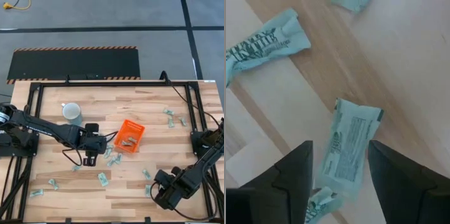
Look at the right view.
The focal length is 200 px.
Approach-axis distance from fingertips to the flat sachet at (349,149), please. about 1.2cm
